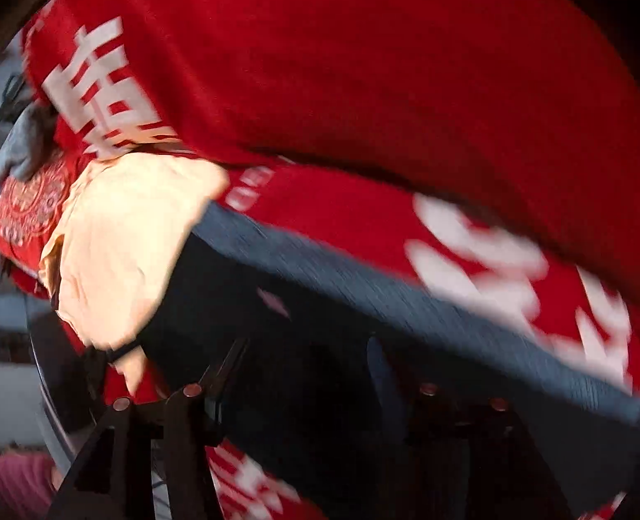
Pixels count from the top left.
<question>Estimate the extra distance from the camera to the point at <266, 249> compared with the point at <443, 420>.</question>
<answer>Something like 15.6 centimeters.</answer>
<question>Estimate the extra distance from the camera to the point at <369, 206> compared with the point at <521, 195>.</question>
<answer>Something like 7.6 centimeters.</answer>
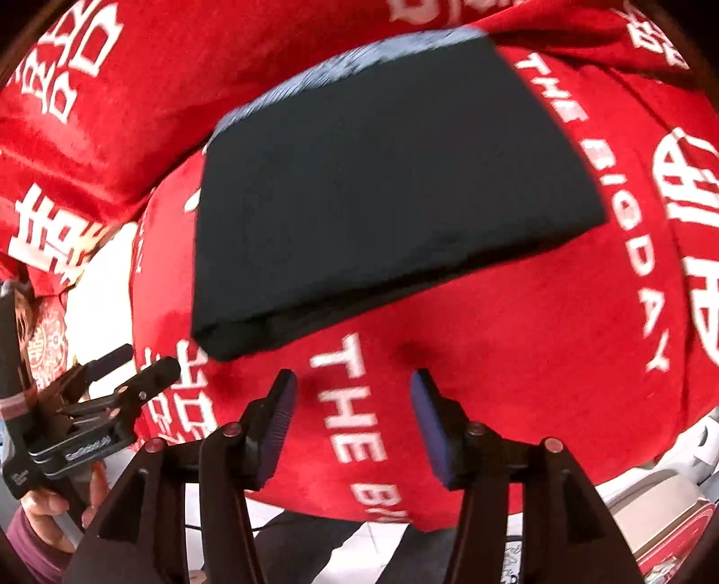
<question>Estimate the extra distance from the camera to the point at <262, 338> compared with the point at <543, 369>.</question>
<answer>Something like 5.2 centimeters.</answer>
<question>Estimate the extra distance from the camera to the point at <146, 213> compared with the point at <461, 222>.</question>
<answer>Something like 24.5 centimeters.</answer>
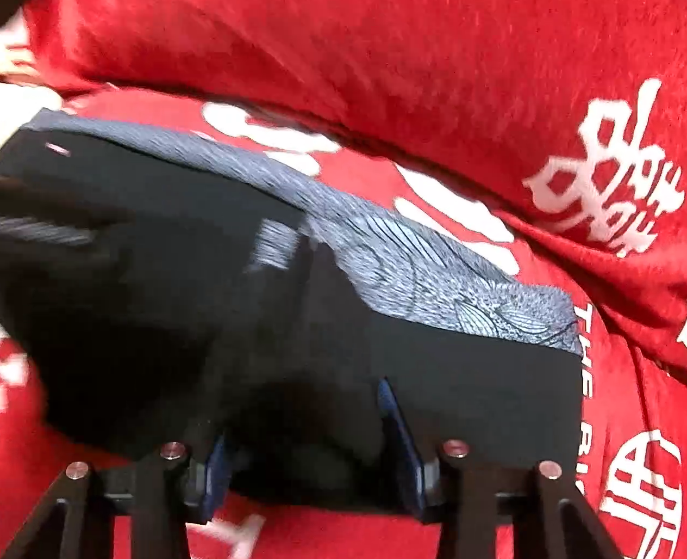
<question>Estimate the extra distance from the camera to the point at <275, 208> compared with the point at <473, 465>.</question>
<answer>Something like 10.6 centimeters.</answer>
